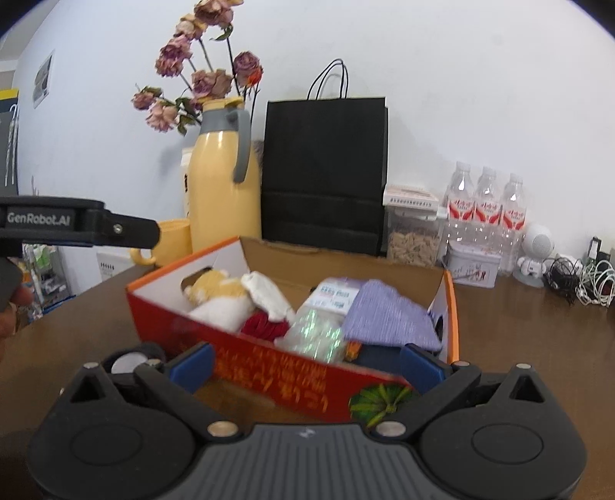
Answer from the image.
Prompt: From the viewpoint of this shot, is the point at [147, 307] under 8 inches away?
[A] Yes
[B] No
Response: B

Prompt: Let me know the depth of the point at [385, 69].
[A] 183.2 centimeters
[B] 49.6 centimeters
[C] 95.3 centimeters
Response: B

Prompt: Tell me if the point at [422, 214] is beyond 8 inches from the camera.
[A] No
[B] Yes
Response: B

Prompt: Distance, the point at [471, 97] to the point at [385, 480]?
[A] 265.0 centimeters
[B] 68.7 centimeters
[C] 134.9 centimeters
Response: B

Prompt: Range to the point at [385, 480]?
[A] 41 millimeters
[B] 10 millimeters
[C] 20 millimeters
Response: A

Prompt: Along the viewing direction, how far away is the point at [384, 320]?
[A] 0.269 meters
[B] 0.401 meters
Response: A

